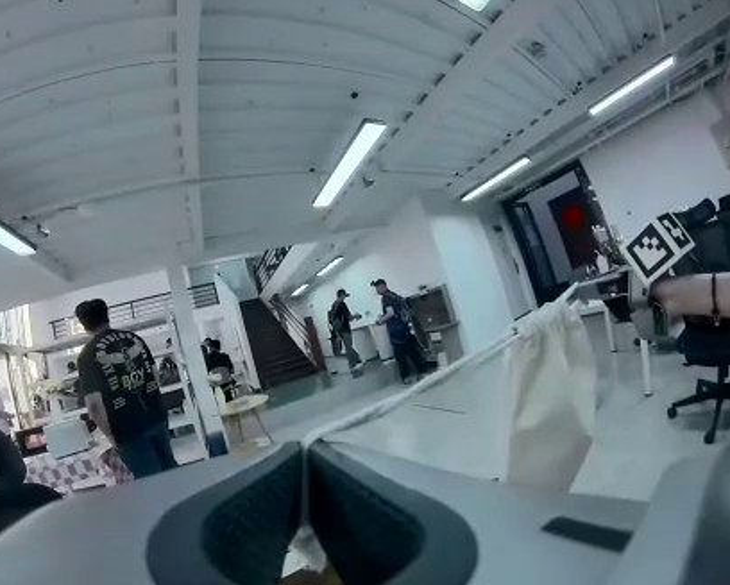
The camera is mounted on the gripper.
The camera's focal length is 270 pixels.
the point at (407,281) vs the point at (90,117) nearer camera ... The point at (90,117).
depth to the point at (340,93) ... 1.90 m.
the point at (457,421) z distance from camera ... 2.43 m.
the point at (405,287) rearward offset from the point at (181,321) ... 1.97 m.
